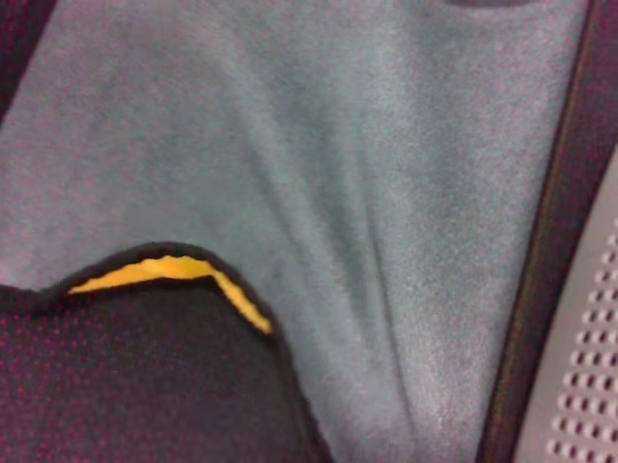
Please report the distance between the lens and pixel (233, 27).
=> 11.0 in
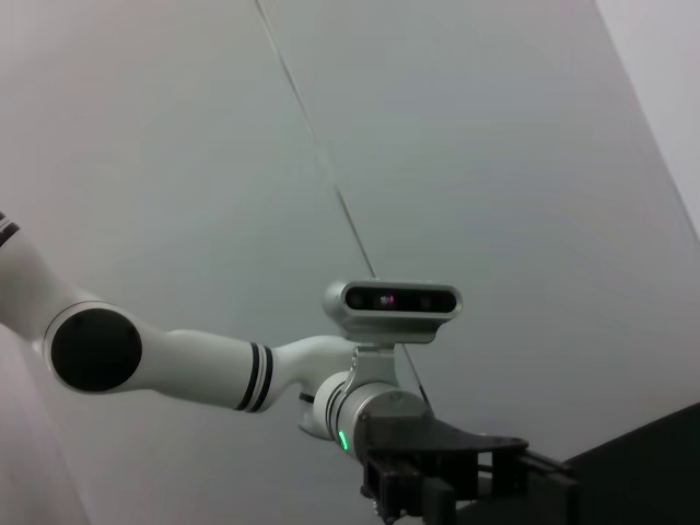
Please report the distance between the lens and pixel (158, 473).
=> 29.2 in
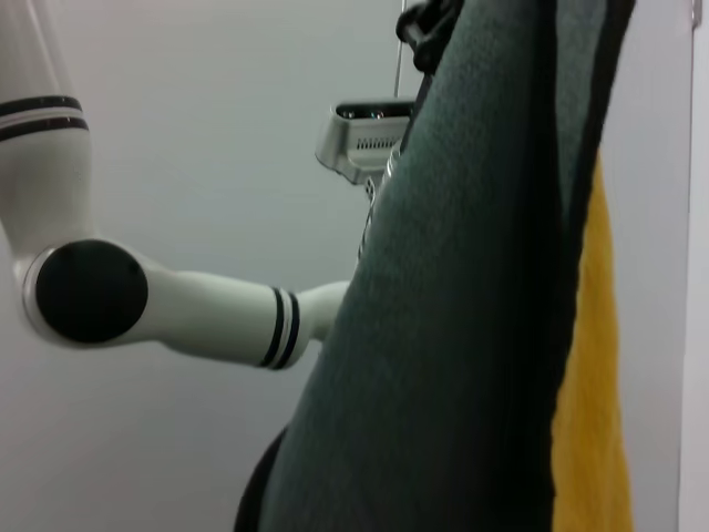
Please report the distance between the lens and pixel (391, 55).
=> 31.7 in
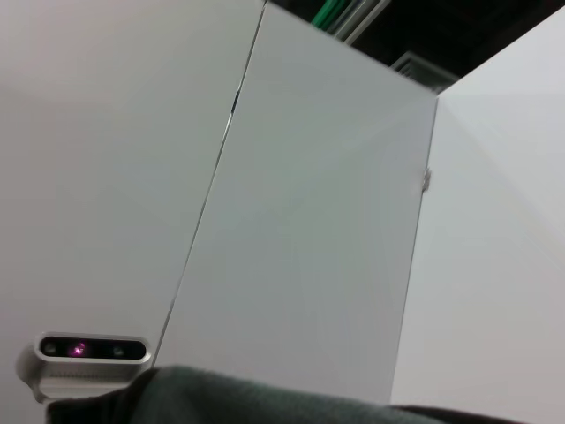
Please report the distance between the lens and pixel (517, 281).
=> 30.9 in
